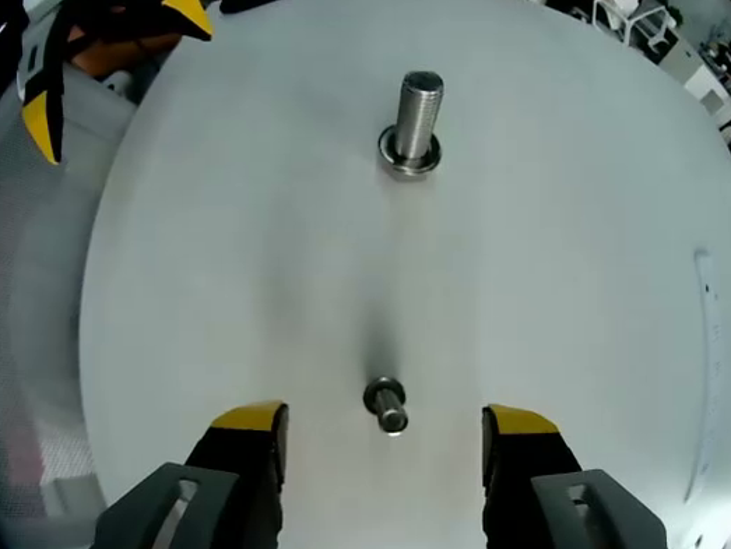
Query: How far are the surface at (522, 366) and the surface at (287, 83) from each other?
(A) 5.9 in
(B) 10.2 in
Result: B
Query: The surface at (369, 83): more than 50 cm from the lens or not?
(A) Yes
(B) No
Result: B
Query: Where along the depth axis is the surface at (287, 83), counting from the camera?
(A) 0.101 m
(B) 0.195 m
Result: B
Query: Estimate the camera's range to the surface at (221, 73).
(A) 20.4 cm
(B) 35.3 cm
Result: A
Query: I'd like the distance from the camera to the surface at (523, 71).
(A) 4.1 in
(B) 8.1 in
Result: B
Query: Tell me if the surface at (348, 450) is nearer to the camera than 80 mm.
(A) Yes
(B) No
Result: B
